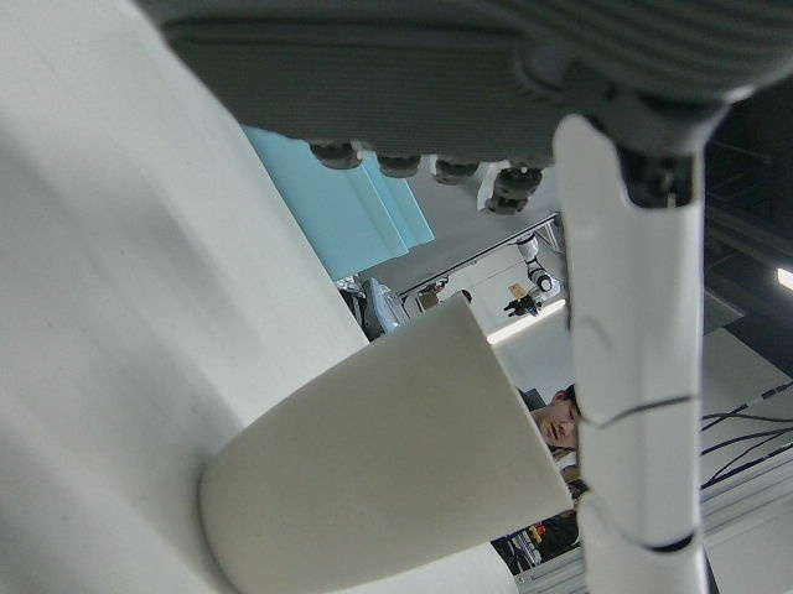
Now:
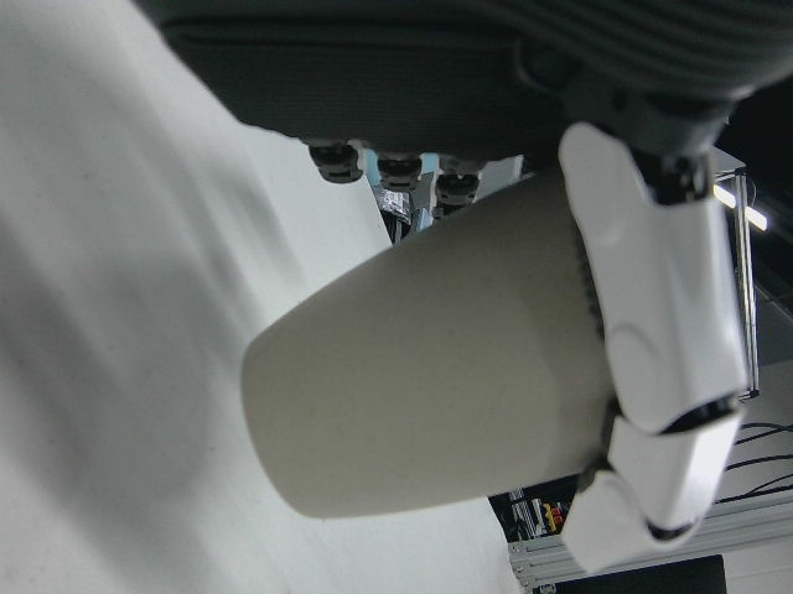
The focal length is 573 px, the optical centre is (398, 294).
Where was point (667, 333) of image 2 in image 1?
moved
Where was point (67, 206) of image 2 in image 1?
[191, 441]
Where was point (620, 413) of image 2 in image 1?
on the gripper
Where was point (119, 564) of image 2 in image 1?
out of view
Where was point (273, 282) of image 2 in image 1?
hidden
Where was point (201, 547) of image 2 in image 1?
out of view
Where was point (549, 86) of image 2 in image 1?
on the gripper
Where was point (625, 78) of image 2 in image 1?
on the gripper
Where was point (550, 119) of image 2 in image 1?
on the gripper
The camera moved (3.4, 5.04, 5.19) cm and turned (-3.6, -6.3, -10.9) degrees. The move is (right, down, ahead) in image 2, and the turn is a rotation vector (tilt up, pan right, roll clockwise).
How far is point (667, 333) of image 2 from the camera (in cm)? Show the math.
In image 1: it moved, so can't triangulate
Depth: about 7.5 cm
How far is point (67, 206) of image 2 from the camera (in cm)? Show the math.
In image 1: (191, 441)
Lens distortion: small
Without the rotation = (191, 441) rotated by (3.6, 6.3, 10.9) degrees = (242, 365)
Disparity in x = 242 - 67 = 175 px
Pixels from centre = 242 - 398 = -156 px
Depth = (focal length * move right - pixels from centre * move ahead) / disparity = (573 * 3.4 - (-156) * 5.19) / 175 = (1948.2 - (-809.64)) / 175 = 2757.84 / 175 = 15.8 cm
